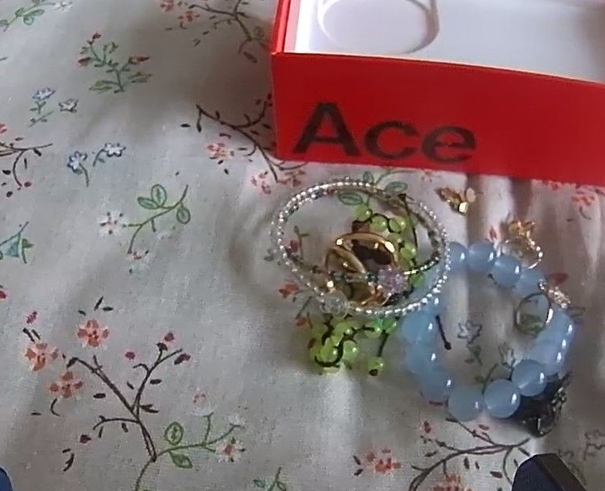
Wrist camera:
Q1. What's the distance to the spot at pixel column 90, row 91 from the camera position? (Unit: cm)
A1. 25.2 cm.

Q2. Which one is less deep in the scene, the spot at pixel column 7, row 380 or the spot at pixel column 165, row 7?
A2. The spot at pixel column 7, row 380.

Q3. From this vantage point, how far off is the spot at pixel column 32, row 305? (Unit: cm)
A3. 19.0 cm.

Q4. Distance of the spot at pixel column 121, row 469 from the lens? (Unit: cm)
A4. 15.8 cm.

Q5. dist the spot at pixel column 32, row 305 to the spot at pixel column 121, row 469? (Unit: cm)
A5. 6.9 cm.

Q6. Checking: how far is the spot at pixel column 85, row 380 from my camera right now? (Unit: cm)
A6. 17.7 cm.

